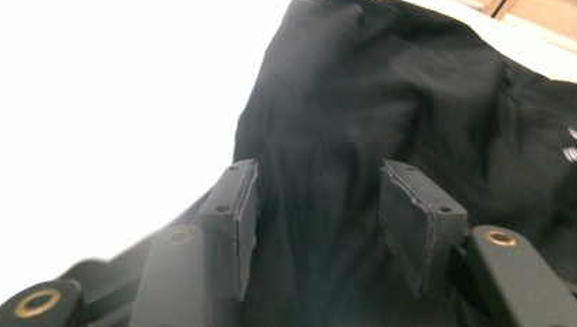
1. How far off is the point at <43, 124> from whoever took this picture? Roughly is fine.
~16cm
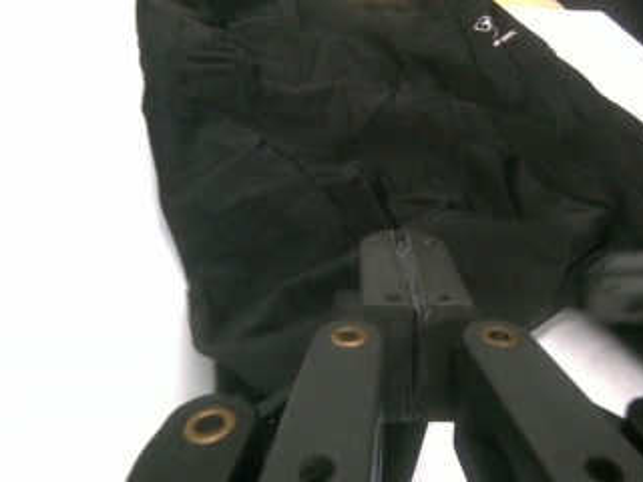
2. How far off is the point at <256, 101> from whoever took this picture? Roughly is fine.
~23cm
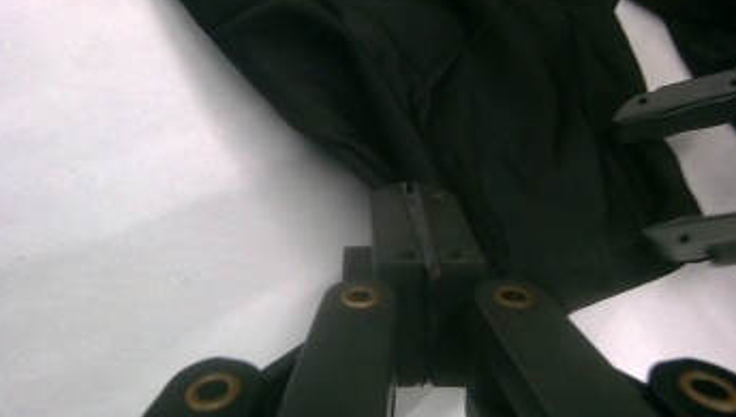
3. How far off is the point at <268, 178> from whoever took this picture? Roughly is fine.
~14cm
